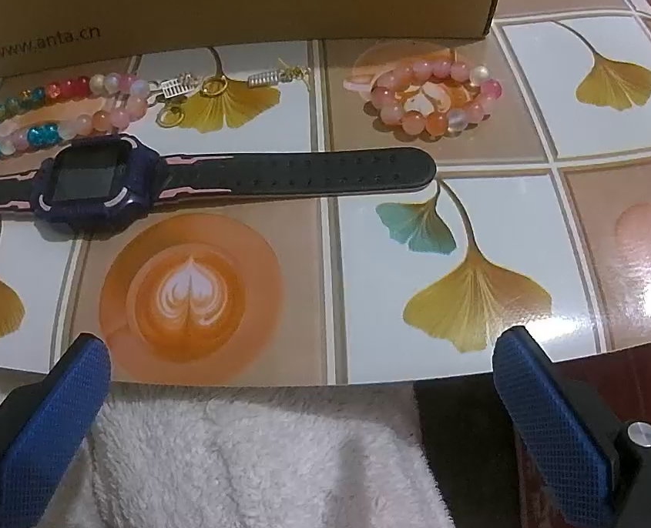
Q: Depth to the spot at pixel (562,10), please. Tell me briefly.
A: About 21.7 cm.
Q: Does the spot at pixel (418,35) appear closer to the camera than the spot at pixel (555,407) in this picture? Answer yes or no.
A: No.
Q: Is the spot at pixel (159,208) or the spot at pixel (131,499) the nearer one? Tell me briefly.
A: The nearer one is the spot at pixel (131,499).
Q: What is the depth value of the spot at pixel (65,211)? Tell me briefly.
A: Approximately 16.1 cm.
Q: is the camera less than 20 cm away from the spot at pixel (267,411)
Answer yes or no.
A: Yes.
Q: How far off is the spot at pixel (562,10) from the spot at pixel (555,407)? Tell me briefly.
A: Best guess: 23.5 cm.
